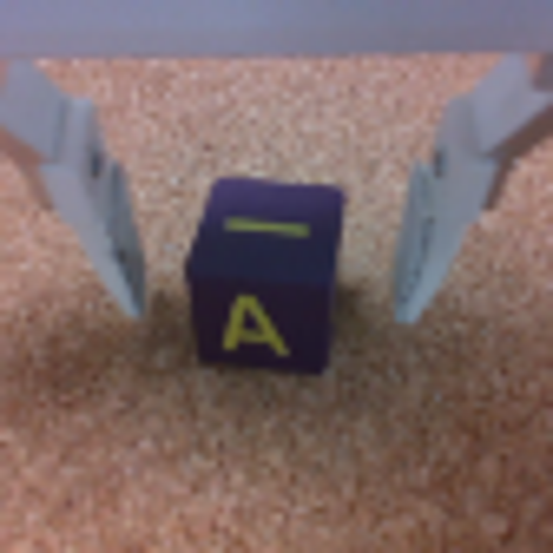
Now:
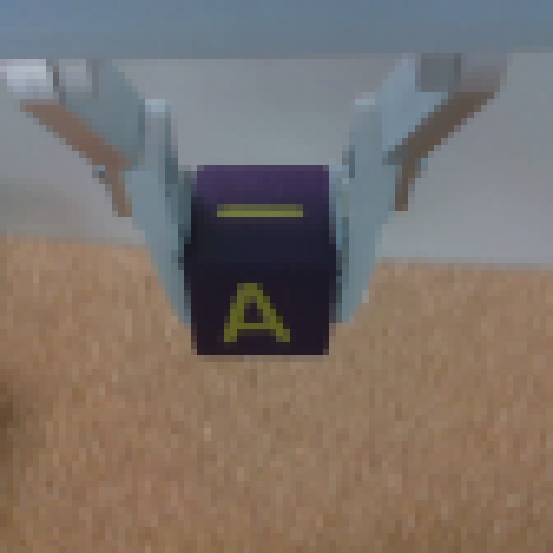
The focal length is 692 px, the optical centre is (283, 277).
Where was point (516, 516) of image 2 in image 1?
out of view
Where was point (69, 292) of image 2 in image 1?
out of view
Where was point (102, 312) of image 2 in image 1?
out of view
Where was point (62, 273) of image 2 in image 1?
out of view
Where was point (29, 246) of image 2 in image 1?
out of view
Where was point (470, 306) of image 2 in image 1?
out of view
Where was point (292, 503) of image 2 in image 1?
hidden
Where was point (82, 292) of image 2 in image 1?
out of view
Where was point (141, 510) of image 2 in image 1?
out of view
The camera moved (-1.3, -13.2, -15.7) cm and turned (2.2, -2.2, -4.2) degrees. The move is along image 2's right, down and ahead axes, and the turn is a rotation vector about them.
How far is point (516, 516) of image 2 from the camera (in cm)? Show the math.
Match in image 1: out of view, so can't triangulate
Depth ≈ 36.5 cm
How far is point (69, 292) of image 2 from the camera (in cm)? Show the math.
Match in image 1: out of view, so can't triangulate
Depth ≈ 47.6 cm
